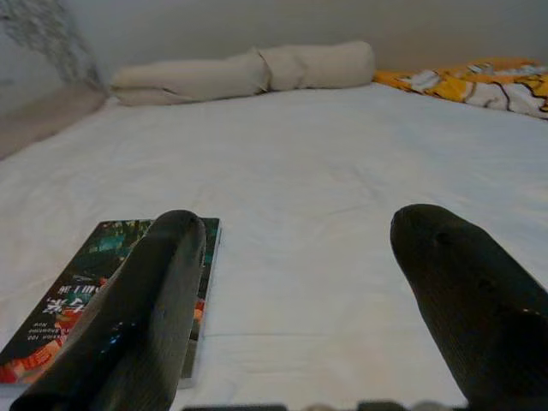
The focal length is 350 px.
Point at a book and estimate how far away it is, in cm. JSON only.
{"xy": [31, 351], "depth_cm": 25.8}
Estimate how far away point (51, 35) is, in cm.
99.9
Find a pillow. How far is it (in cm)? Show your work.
Position in the image: (311, 63)
Edge pixels: (270, 69), (374, 63)
Span in the image = sqrt((374 - 270)^2 + (69 - 63)^2) = 104 px
Real span: about 32.8 cm
Distance from the camera = focal length * real span / span in the image = 350 * 32.8 / 104 = 110.4 cm
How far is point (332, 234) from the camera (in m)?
0.388
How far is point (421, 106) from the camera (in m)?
0.839
